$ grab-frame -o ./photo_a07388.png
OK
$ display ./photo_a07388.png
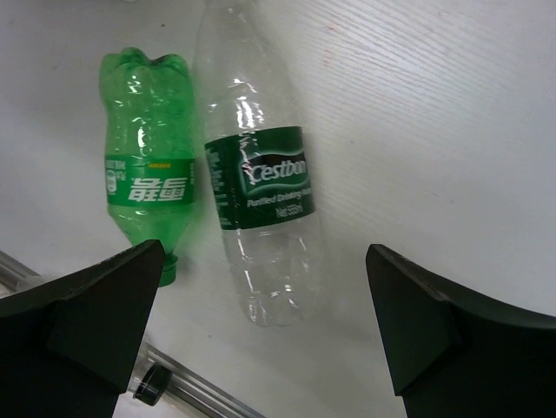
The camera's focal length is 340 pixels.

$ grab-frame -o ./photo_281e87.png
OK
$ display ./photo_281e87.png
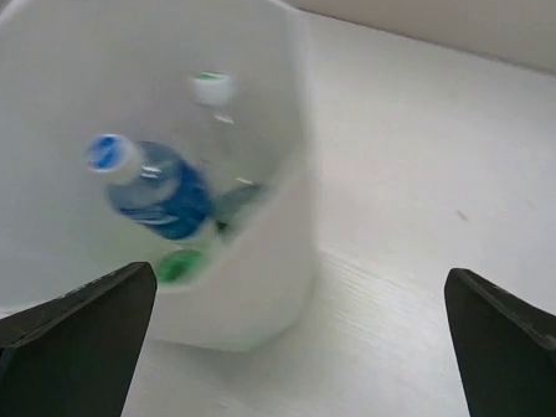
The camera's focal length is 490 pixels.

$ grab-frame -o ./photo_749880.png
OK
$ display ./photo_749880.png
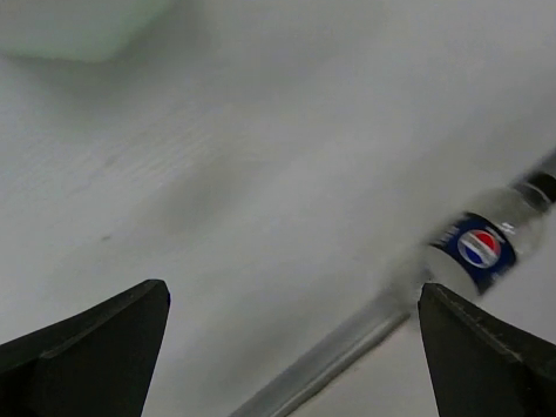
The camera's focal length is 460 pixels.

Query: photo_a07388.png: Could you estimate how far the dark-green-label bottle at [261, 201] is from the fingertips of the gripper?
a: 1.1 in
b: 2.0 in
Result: b
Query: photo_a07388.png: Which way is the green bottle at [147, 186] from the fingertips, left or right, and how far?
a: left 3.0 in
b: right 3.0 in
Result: a
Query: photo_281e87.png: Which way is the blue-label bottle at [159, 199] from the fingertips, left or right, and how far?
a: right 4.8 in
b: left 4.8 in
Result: b
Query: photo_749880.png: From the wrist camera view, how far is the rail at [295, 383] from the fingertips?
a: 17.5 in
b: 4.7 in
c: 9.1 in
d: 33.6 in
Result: c
